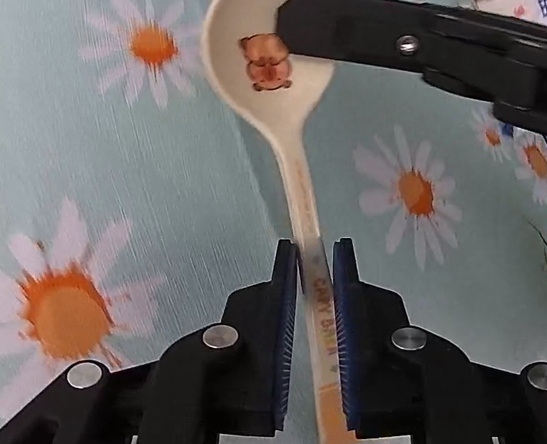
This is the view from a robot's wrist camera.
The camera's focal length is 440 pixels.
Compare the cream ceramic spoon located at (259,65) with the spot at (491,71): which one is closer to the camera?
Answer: The spot at (491,71).
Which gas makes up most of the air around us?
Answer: Nitrogen.
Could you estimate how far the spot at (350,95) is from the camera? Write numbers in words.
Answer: Twenty centimetres.
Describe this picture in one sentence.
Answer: A black gripper is positioned around the handle of a pale spoon decorated with a small brown cartoon animal, above a light blue-green surface printed with white and orange daisies.
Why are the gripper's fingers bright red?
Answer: They aren't red; they're black.
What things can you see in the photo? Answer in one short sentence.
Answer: I can see a cream spoon, black gripper parts and a cloth with a daisy print.
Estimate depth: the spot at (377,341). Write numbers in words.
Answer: Nine centimetres.
